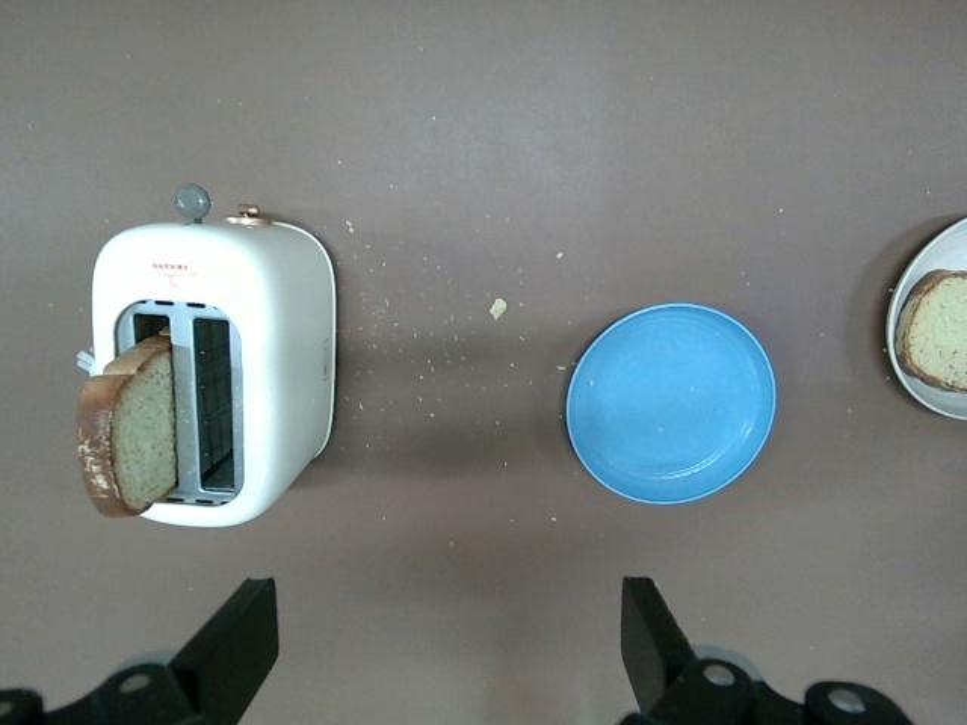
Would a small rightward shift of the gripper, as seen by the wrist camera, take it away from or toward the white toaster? away from
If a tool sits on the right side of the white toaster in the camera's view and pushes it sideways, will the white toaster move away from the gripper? yes
